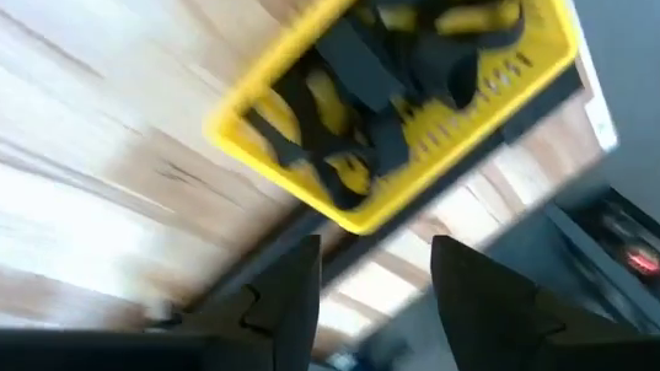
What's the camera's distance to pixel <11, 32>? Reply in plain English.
The z-distance from the camera to pixel <11, 32> is 6.9 inches.

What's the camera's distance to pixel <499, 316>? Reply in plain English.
The z-distance from the camera to pixel <499, 316> is 2.7 inches.

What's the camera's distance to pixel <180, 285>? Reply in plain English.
The z-distance from the camera to pixel <180, 285> is 11.8 inches.

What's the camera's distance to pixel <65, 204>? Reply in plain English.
The z-distance from the camera to pixel <65, 204> is 9.2 inches.

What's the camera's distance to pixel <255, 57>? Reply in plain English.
The z-distance from the camera to pixel <255, 57> is 8.3 inches.

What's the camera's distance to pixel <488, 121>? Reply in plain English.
The z-distance from the camera to pixel <488, 121> is 8.3 inches.

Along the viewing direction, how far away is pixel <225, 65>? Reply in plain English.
The camera's distance to pixel <225, 65> comes out to 8.3 inches.

